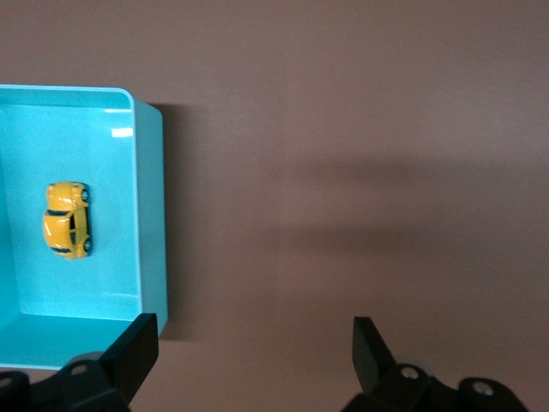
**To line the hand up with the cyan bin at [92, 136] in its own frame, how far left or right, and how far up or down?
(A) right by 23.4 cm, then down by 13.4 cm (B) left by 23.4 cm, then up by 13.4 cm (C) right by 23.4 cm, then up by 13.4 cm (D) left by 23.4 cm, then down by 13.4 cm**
(B)

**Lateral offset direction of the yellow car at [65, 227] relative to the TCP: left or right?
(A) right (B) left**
(B)

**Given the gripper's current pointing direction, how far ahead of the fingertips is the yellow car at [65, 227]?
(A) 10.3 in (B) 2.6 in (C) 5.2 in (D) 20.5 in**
(A)

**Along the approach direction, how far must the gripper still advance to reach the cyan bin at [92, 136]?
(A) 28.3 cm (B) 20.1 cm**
(A)

